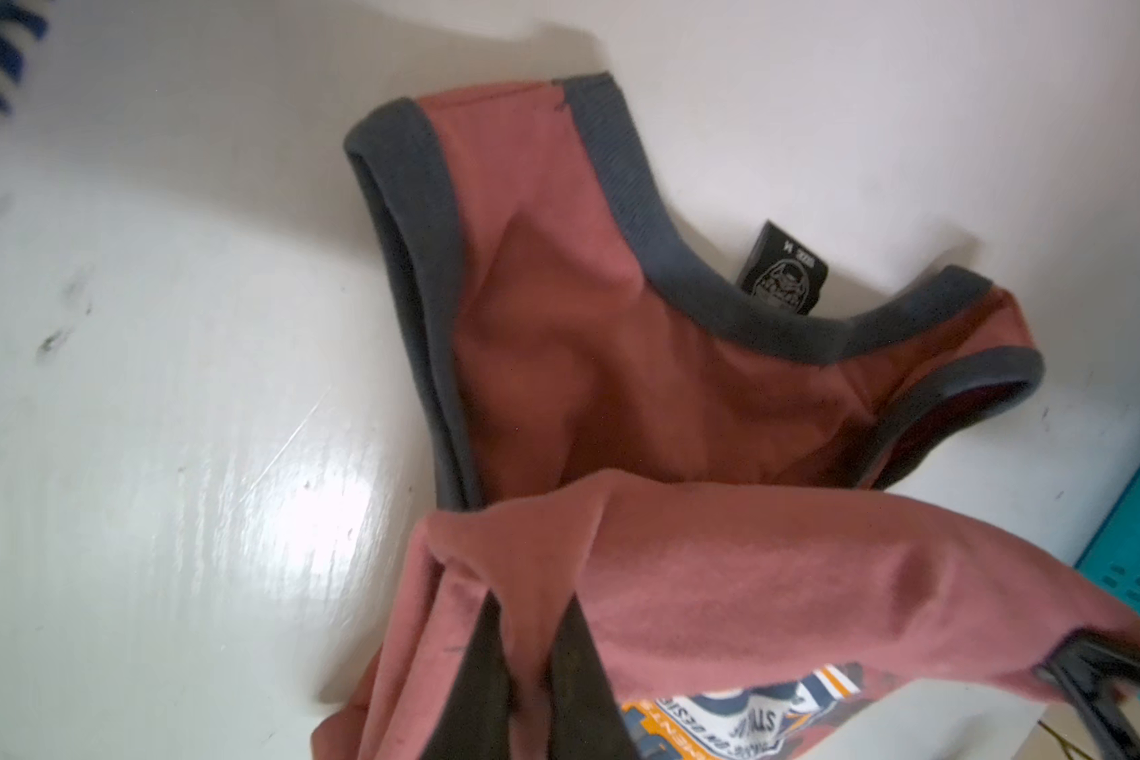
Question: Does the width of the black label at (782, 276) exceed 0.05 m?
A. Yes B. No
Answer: B

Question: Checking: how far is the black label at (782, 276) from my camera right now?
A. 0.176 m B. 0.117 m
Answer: A

